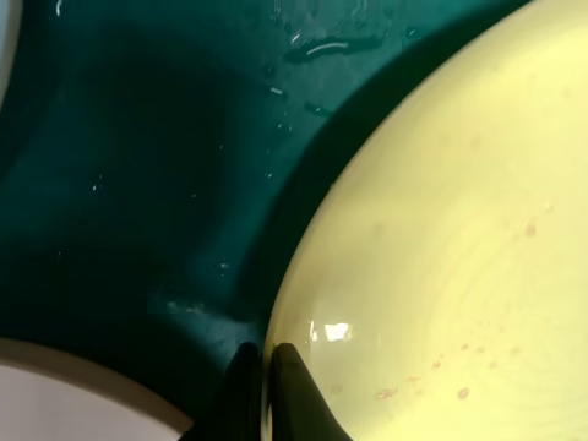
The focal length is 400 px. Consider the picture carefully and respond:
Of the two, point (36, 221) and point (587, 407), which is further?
point (587, 407)

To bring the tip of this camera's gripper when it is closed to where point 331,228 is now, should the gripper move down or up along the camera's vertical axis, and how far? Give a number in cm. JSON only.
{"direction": "up", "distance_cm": 3.2}

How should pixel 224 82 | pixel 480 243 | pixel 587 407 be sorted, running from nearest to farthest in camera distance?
1. pixel 224 82
2. pixel 480 243
3. pixel 587 407

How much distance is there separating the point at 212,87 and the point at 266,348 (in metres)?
0.064

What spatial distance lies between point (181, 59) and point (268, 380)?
72 mm

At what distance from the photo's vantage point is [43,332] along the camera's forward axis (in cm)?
9.7

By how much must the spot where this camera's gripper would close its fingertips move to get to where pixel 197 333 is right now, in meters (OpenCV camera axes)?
(-0.018, -0.004, 0.008)

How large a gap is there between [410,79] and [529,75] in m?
0.027

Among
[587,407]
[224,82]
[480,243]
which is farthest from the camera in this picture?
[587,407]

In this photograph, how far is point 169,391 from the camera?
10.5cm

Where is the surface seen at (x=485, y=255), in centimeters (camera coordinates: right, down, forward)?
(4.9, 0.9, 10.5)

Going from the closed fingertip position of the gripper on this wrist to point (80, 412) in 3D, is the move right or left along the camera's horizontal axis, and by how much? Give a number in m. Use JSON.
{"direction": "left", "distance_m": 0.043}

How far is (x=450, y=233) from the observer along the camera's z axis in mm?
101

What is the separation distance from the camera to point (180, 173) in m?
0.088

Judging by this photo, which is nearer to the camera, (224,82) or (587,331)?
(224,82)

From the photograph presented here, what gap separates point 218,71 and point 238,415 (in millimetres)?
66

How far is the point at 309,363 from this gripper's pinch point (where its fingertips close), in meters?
0.014

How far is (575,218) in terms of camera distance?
10.6 centimetres

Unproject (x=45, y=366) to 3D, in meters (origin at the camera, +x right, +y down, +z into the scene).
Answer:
(-0.057, 0.034, 0.087)

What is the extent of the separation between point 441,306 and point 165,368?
0.075 metres

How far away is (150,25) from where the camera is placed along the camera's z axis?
7.9 centimetres

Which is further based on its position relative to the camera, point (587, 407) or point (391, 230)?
point (587, 407)

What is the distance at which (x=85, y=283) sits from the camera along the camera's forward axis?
94mm

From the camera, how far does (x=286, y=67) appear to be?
0.085 m

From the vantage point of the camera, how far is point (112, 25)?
3.06 inches

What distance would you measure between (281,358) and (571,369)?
95mm

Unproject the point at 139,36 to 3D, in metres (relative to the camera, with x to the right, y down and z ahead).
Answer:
(-0.032, -0.038, 0.079)
